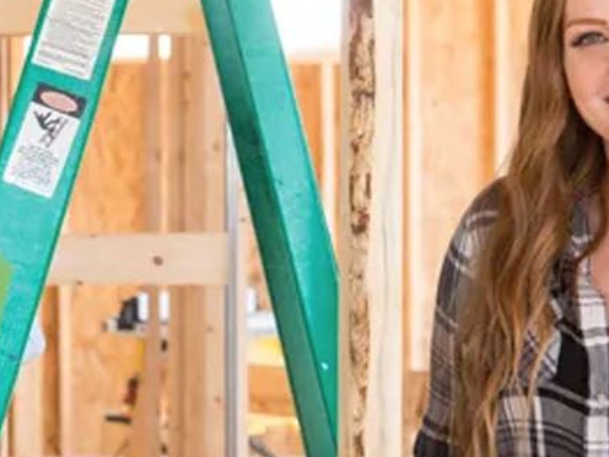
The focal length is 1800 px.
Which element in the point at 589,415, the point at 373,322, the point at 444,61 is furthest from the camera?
the point at 444,61

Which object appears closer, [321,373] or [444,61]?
[321,373]

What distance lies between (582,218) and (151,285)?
1781mm

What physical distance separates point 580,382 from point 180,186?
2714 millimetres

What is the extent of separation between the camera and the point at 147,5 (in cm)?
331

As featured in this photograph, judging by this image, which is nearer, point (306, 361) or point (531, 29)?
point (306, 361)

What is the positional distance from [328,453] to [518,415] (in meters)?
0.31

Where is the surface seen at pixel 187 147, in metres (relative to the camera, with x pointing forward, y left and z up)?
(4.13, 0.27, 0.19)

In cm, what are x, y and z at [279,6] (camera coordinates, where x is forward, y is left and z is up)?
(900, 13, 111)

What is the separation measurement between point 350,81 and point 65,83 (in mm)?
257

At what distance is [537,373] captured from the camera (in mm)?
1769

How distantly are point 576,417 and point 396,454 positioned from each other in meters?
0.45

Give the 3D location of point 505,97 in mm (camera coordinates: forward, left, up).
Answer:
(8678, -957, 624)

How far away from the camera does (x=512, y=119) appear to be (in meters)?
8.45

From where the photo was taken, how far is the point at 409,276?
8511mm

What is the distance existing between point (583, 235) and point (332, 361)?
1.49 ft

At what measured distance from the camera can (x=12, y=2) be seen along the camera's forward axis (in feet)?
10.7

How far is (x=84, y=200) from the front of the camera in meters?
9.27

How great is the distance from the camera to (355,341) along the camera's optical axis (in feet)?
4.38

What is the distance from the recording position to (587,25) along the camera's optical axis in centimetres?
178

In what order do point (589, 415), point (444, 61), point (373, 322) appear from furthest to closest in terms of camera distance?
point (444, 61)
point (589, 415)
point (373, 322)

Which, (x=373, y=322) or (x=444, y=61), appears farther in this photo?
(x=444, y=61)

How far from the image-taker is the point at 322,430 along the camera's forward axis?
1524mm
